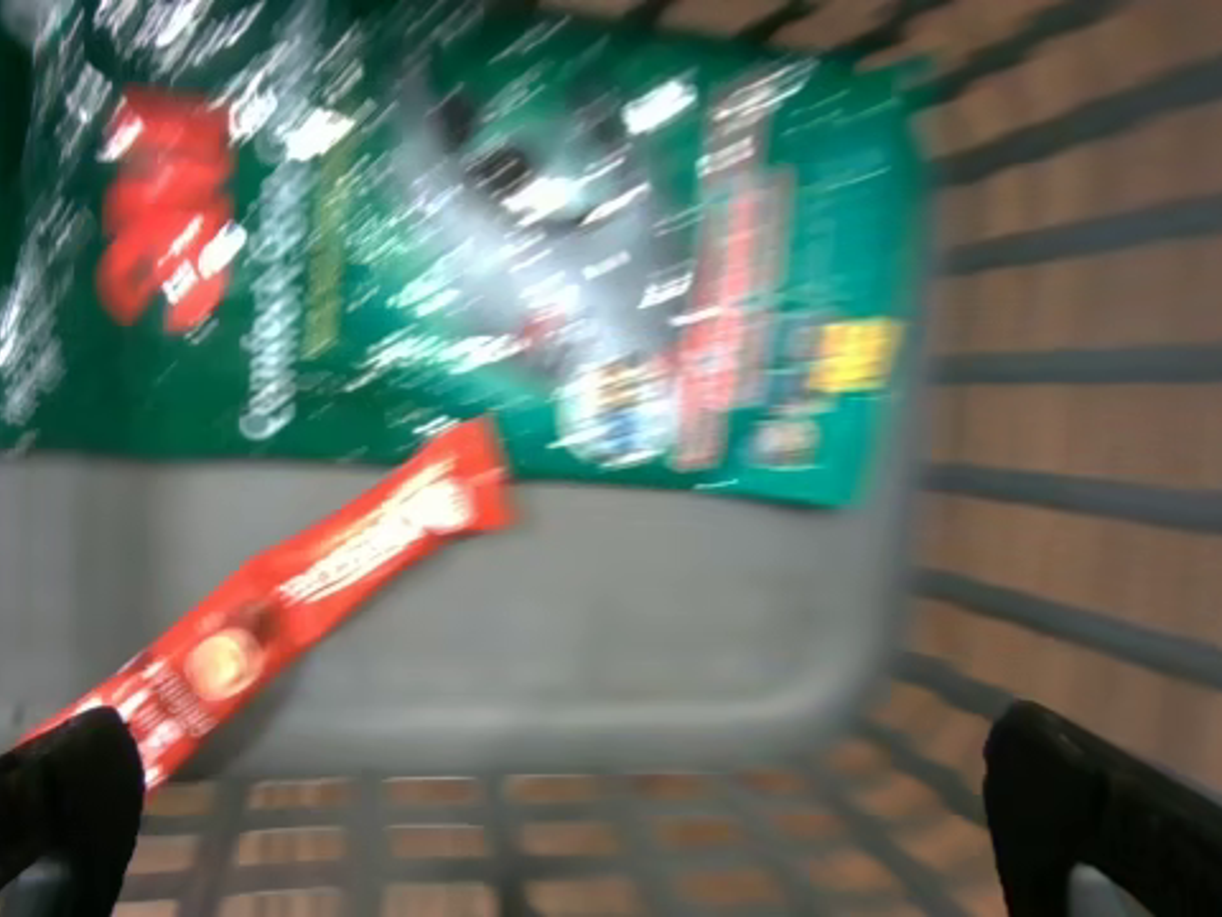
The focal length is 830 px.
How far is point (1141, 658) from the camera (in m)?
0.199
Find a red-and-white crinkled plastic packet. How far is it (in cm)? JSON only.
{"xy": [296, 589], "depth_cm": 24.2}
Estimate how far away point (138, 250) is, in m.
0.224
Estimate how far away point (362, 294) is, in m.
0.235
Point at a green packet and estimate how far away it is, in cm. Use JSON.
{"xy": [403, 217], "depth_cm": 23.5}
